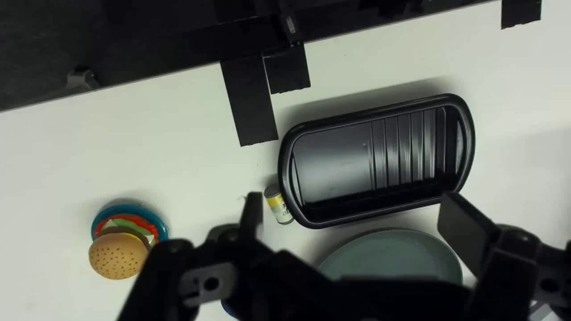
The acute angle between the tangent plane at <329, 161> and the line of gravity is 88°.
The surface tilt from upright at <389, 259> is 89°.
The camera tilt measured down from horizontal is 67°.
